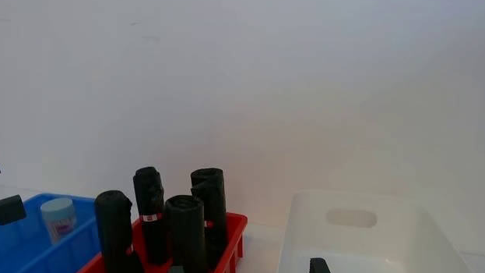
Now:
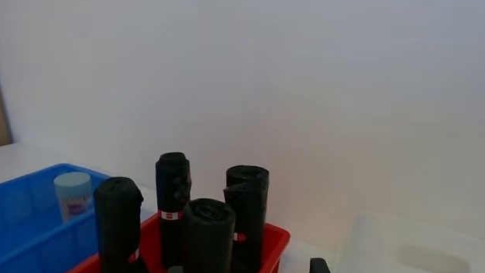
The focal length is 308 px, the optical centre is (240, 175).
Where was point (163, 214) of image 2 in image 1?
[145, 217]
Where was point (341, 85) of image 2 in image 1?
[267, 98]
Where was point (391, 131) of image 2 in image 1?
[309, 128]
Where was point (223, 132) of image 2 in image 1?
[182, 146]
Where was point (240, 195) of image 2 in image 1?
[203, 191]
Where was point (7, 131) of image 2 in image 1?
out of view
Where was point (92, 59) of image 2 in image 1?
[54, 98]
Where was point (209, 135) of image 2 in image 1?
[170, 150]
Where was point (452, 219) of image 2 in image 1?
[363, 186]
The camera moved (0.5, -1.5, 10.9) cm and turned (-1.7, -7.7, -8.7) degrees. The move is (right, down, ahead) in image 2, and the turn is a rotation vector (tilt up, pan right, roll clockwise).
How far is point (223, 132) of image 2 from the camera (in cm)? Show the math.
Match in image 1: (182, 146)
Lens distortion: small
Without the rotation = (182, 146) rotated by (1.7, 7.7, 8.7) degrees = (229, 132)
Disparity in x = 229 - 223 = 6 px, too small to triangulate
Depth by eye ~ 50.4 cm
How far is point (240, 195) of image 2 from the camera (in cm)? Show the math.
Match in image 1: (203, 191)
Lens distortion: small
Without the rotation = (203, 191) rotated by (1.7, 7.7, 8.7) degrees = (243, 179)
Disparity in y = 179 - 195 = -16 px
Pixels from centre = 179 - 175 = 4 px
Depth = (focal length * move down - pixels from centre * move ahead) / disparity = (308 * (-1.5) - 4 * 10.9) / (-16) = (-462 - 43.6) / (-16) = -505.6 / (-16) = 31.6 cm
